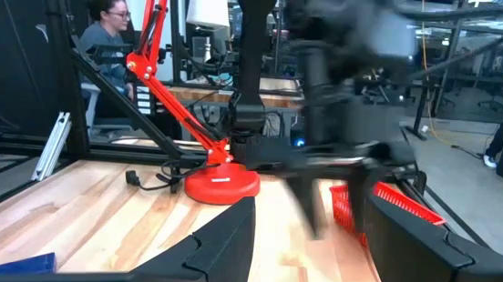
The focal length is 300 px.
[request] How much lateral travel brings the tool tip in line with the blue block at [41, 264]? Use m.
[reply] left 0.30 m
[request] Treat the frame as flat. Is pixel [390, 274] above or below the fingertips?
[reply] below
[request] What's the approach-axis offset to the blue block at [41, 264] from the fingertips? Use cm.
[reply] 18 cm
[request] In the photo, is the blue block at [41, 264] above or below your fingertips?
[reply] below
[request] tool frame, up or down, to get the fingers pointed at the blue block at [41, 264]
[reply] down
